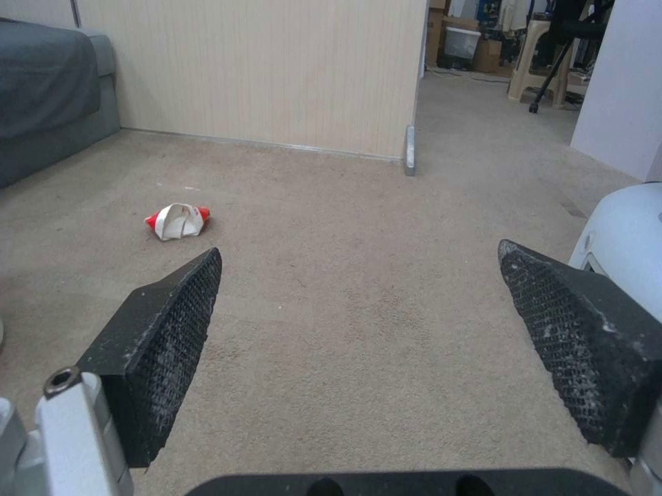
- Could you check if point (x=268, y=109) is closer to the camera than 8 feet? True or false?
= true
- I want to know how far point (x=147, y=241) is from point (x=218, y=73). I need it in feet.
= 2.4
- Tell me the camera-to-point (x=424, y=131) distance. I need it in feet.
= 5.7
